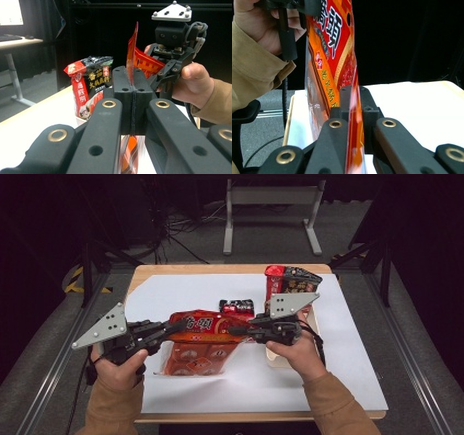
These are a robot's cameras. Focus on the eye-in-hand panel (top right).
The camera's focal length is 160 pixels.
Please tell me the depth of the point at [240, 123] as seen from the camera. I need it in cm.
38.7 cm
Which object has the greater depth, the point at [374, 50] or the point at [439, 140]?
the point at [374, 50]
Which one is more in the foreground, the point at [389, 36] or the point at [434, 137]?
the point at [434, 137]
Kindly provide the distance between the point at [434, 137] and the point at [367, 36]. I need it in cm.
92.2 cm
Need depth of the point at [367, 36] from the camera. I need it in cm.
114.9 cm
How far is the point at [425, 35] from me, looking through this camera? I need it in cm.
124.6 cm
